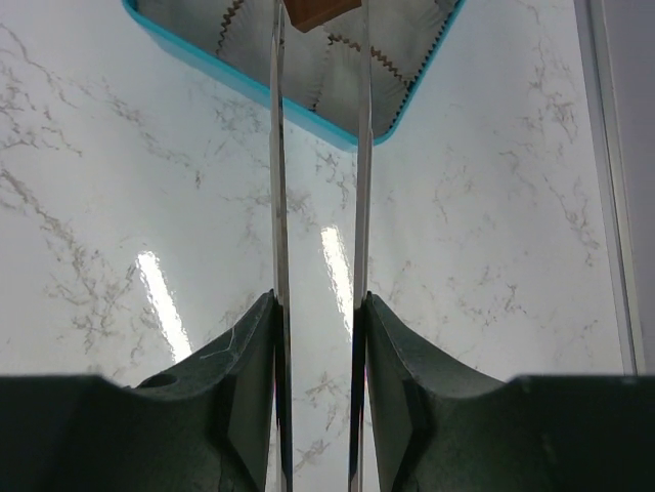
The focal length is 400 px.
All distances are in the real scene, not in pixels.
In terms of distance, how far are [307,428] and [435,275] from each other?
0.554 ft

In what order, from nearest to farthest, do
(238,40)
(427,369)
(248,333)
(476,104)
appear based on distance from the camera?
(427,369)
(248,333)
(238,40)
(476,104)

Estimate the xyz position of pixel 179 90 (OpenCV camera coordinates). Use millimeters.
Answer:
(-105, -112, 287)

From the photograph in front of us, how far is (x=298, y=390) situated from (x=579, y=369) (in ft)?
0.82

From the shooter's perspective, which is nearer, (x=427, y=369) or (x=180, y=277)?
(x=427, y=369)

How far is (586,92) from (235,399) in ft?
1.20

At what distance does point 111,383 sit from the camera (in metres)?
0.04

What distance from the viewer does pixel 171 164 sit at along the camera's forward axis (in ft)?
0.96

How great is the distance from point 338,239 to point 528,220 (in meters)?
0.16

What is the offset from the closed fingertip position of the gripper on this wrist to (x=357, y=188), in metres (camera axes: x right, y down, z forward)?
(0.027, -0.066, 0.160)

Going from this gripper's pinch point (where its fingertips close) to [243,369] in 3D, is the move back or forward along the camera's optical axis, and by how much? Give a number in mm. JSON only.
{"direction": "back", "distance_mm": 69}

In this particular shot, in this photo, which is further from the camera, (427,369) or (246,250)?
(246,250)

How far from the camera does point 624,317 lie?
1.156ft

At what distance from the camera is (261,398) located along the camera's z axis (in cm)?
9.7

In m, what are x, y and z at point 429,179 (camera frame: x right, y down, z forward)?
(0.081, -0.052, 0.314)

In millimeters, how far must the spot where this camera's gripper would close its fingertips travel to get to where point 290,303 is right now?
174

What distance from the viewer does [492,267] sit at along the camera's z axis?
1.084ft

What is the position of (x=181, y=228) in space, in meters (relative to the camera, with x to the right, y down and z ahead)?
(-0.109, -0.014, 0.302)

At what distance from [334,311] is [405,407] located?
260 mm

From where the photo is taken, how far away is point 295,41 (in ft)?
0.93

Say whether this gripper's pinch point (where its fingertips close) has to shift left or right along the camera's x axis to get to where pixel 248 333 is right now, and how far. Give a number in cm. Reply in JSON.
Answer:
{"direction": "left", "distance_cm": 1.8}

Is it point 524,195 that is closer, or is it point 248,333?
point 248,333

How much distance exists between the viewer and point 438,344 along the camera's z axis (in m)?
0.34

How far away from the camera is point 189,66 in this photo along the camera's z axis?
11.18 inches

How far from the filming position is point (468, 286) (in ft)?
1.09

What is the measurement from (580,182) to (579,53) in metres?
0.10

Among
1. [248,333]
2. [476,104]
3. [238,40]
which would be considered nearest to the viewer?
[248,333]
